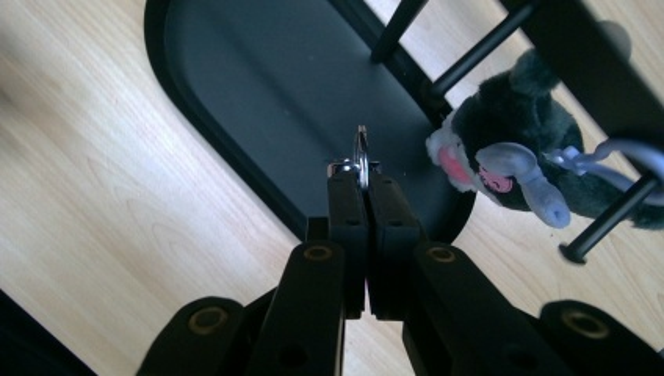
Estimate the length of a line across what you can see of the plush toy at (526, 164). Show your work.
True size ~ 7.4 cm
Endpoints: (476, 93), (568, 223)
Size in the image = sqrt((568 - 476)**2 + (223 - 93)**2) = 159 px
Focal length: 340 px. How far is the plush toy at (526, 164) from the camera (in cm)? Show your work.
Depth = focal length * true size / size in the image = 340 * 7.4 / 159 = 15.8 cm
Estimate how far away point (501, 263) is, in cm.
30.1
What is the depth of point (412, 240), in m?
0.078
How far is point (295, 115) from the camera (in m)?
0.281
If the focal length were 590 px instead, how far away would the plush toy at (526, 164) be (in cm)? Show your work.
Depth = focal length * true size / size in the image = 590 * 7.4 / 159 = 27.5 cm
